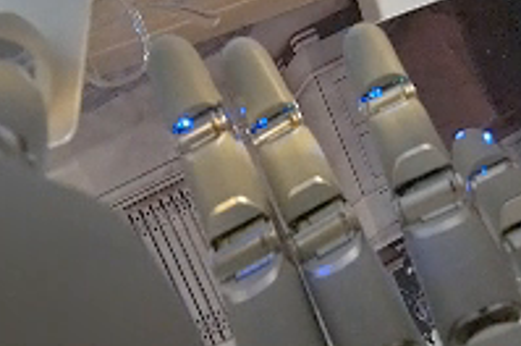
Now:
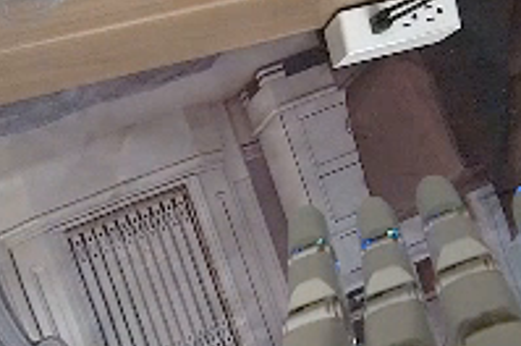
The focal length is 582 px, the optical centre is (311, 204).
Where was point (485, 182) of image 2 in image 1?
[517, 126]
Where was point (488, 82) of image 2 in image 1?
[519, 26]
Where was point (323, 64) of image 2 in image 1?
[355, 24]
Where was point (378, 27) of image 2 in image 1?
out of view
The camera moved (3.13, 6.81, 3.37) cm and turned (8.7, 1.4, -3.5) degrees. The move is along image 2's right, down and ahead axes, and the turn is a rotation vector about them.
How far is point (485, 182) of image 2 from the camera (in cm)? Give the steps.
In image 1: (517, 126)
Lens distortion: small, but non-square pixels can throw off triangulation
Depth by eye: about 76.9 cm
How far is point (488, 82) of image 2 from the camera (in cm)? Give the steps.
In image 1: (519, 26)
Lens distortion: small, but non-square pixels can throw off triangulation
Depth by eye: about 77.3 cm
